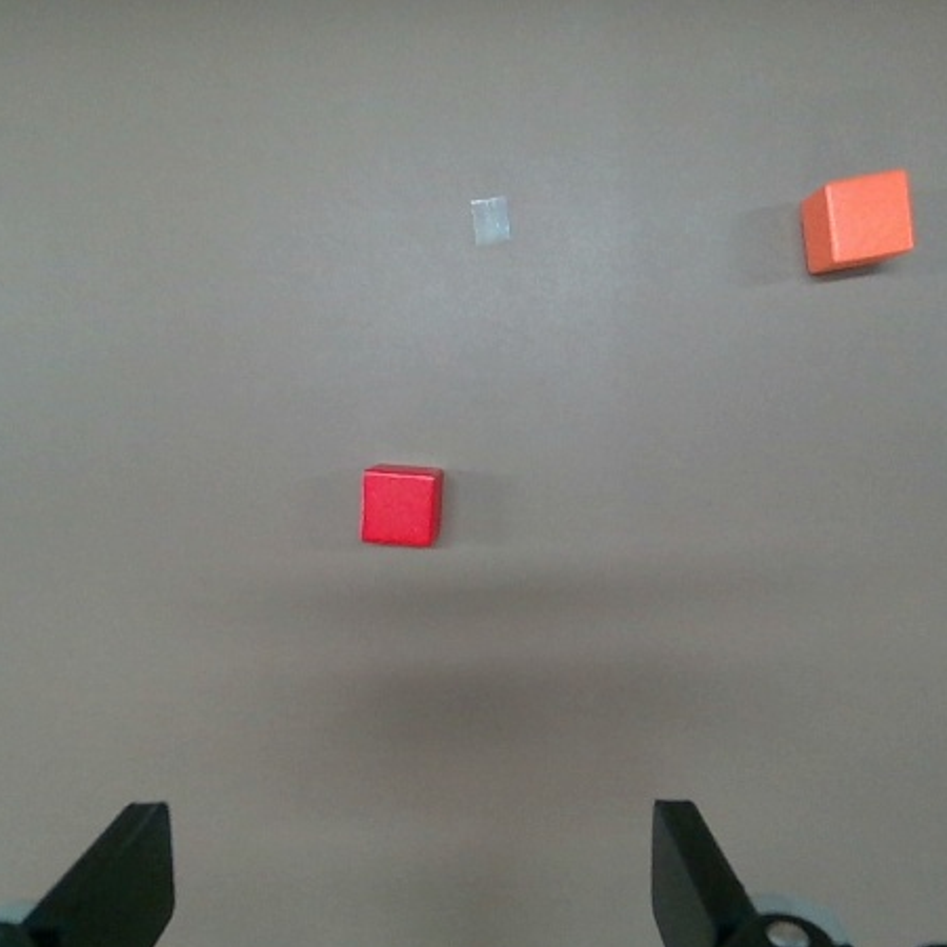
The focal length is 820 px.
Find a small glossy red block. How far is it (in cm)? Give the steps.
Pixel: (400, 497)
Edges: (363, 503), (441, 508)
Size in the image = sqrt((441 - 363)^2 + (508 - 503)^2) = 78 px
True size: about 5.2 cm
Distance from the camera = focal length * true size / size in the image = 820 * 5.2 / 78 = 54.7 cm
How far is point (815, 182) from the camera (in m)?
0.543
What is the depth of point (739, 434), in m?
0.571
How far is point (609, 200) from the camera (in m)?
0.555
